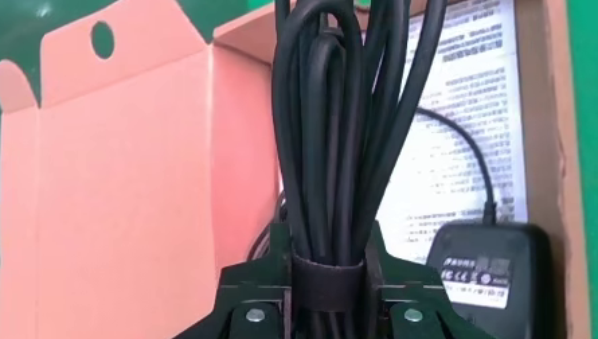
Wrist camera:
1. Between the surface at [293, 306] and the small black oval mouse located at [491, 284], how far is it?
11.9 centimeters.
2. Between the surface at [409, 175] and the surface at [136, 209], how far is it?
16.4 centimeters.
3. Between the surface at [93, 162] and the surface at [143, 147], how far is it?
5.1 centimeters.
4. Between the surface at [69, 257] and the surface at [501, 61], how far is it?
29.3 centimeters.
